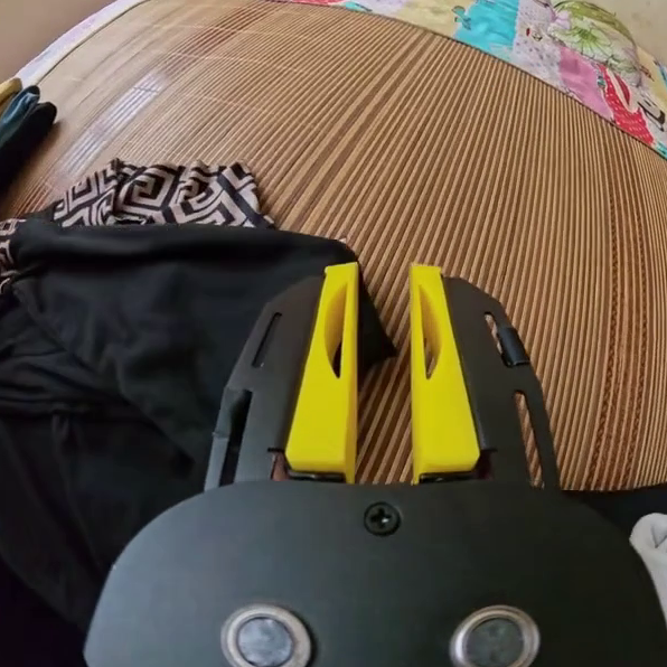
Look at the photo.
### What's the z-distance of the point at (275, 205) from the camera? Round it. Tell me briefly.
Estimated at 25 cm.

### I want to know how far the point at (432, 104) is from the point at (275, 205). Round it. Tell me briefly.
Roughly 22 cm in a straight line.

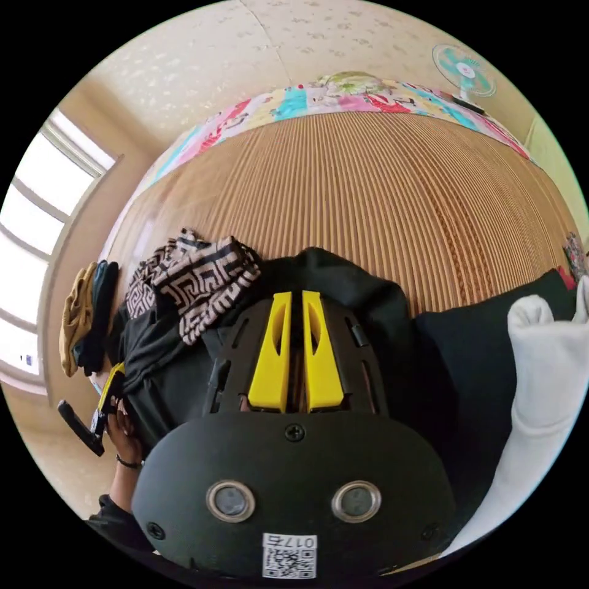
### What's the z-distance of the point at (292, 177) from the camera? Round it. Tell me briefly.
Estimated at 22 cm.

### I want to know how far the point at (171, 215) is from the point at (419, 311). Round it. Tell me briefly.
Roughly 48 cm in a straight line.

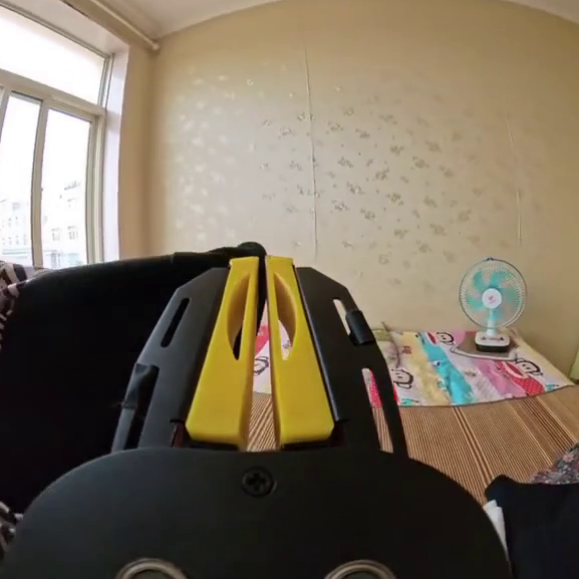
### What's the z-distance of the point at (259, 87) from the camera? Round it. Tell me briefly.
Estimated at 163 cm.

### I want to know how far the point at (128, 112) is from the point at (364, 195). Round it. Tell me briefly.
Roughly 204 cm in a straight line.

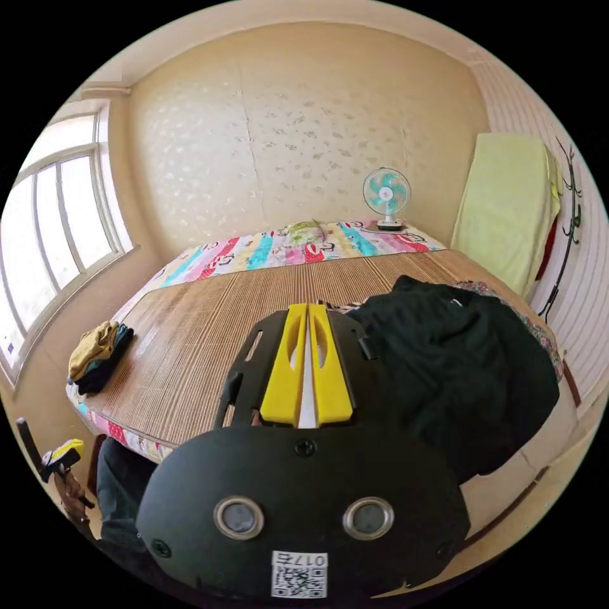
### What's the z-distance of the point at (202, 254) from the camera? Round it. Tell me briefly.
Estimated at 124 cm.

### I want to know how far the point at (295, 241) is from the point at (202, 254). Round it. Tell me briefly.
Roughly 77 cm in a straight line.

